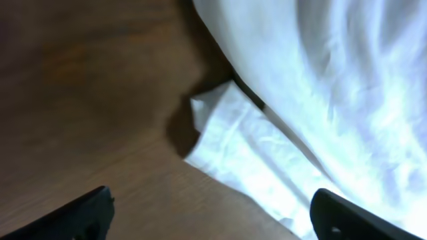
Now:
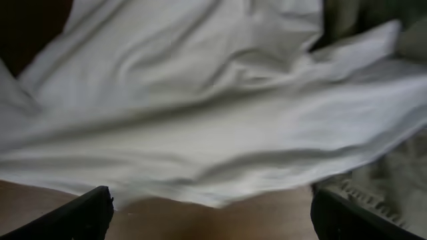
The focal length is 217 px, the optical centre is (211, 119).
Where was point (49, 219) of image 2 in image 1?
on the gripper
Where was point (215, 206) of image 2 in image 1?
out of view
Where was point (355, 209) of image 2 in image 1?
on the gripper
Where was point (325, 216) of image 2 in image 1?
on the gripper
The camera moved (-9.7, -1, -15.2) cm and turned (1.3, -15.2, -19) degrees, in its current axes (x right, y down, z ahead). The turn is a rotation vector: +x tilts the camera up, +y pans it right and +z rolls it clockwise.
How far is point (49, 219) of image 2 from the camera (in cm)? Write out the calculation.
Match in image 1: it moves with the camera, so can't triangulate
Estimated depth ≈ 6.3 cm
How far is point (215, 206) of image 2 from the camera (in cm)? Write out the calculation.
Match in image 1: out of view, so can't triangulate
Estimated depth ≈ 34.7 cm
